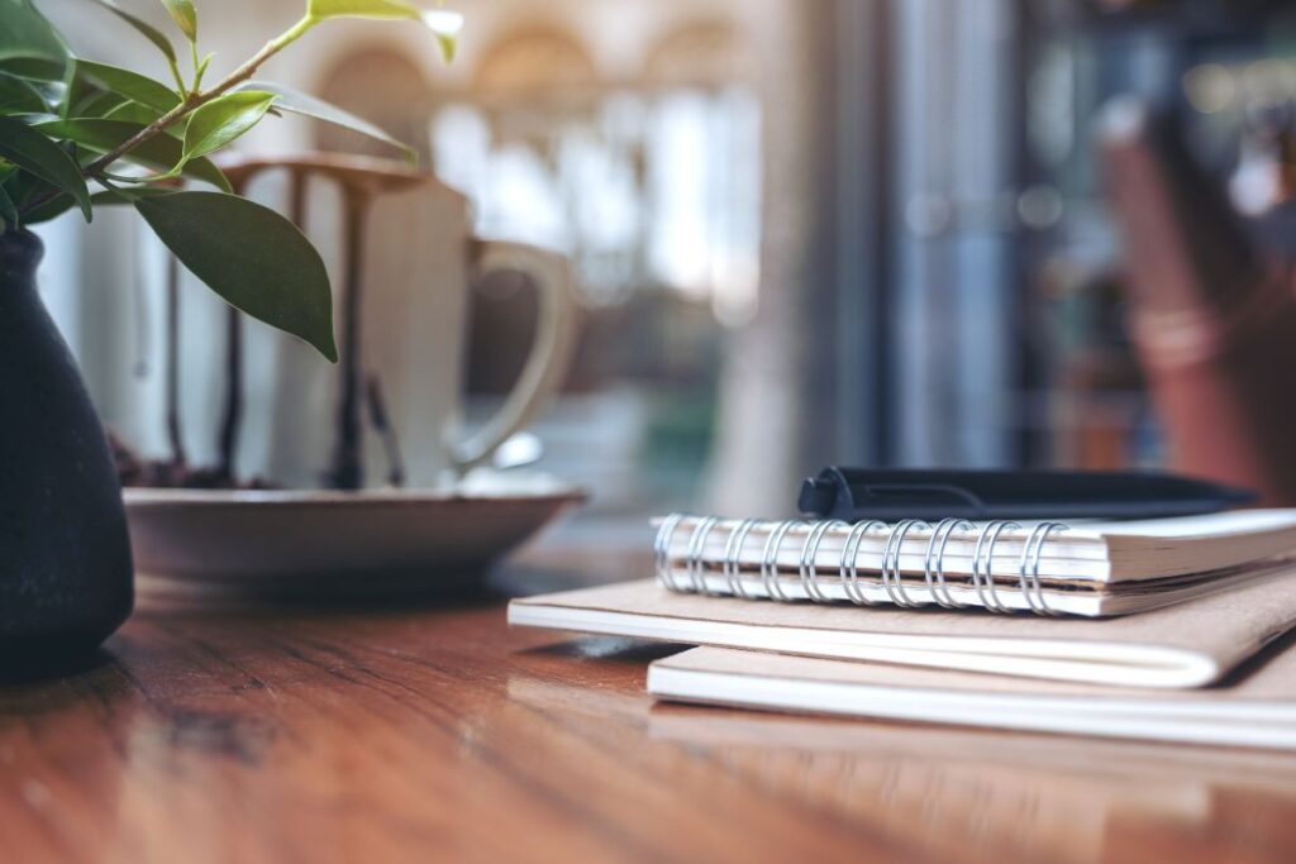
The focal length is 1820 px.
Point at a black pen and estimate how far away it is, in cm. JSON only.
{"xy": [1009, 495], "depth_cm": 45.7}
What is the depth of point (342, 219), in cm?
55.3
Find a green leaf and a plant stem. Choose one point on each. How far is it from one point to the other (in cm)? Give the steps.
Green leaf: at (249, 259), depth ≈ 38.9 cm
Plant stem: at (190, 104), depth ≈ 39.1 cm
Difference across the image ≈ 3.6 cm
Depth difference = 39.1 - 38.9 = 0.2 cm
Total distance = √(difference across the image² + depth difference²) = √(3.6² + 0.2²) = 3.6 cm
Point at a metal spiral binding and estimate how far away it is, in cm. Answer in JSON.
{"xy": [852, 559], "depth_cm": 39.4}
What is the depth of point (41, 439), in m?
0.397
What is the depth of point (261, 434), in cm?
55.0
